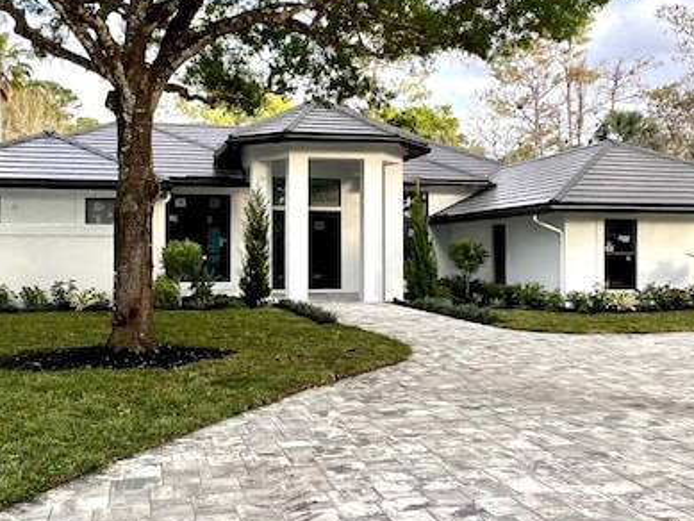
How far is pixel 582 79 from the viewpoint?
109 ft

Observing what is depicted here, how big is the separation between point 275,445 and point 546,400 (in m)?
2.93

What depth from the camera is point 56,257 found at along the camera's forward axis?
48.8ft

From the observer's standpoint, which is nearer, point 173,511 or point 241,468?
point 173,511

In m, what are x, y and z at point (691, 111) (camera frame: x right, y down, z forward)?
(16.37, -7.10, 33.48)

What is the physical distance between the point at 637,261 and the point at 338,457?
45.7ft

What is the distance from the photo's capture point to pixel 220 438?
5402mm

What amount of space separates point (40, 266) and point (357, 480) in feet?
40.5

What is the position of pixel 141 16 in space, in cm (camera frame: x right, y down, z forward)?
(-244, -289, 824)

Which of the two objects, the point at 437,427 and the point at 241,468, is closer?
the point at 241,468

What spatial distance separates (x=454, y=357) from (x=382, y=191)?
8.16 metres

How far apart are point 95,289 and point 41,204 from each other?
3370 millimetres

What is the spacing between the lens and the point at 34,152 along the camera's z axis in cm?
1769

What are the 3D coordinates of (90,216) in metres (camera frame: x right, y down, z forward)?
(-6.31, -1.08, 17.23)

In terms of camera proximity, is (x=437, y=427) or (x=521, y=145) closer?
(x=437, y=427)

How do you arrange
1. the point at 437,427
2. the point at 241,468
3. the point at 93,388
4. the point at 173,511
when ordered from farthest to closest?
the point at 93,388
the point at 437,427
the point at 241,468
the point at 173,511

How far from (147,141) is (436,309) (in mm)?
8487

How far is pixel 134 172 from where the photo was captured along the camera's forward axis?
8.18m

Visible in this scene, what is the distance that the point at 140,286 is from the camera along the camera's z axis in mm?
8364

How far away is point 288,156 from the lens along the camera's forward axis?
16650 millimetres

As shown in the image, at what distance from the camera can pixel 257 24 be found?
348 inches

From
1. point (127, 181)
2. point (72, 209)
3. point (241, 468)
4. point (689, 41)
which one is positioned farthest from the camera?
point (689, 41)

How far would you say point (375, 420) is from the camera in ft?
19.7
